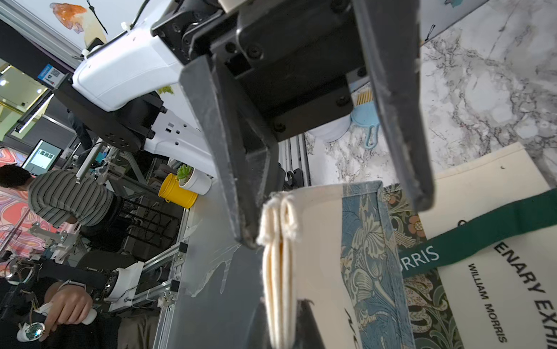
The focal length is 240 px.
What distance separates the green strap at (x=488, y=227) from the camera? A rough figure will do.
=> About 318 millimeters
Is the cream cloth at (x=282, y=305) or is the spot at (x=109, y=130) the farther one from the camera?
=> The spot at (x=109, y=130)
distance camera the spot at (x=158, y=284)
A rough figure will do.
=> About 837 millimeters
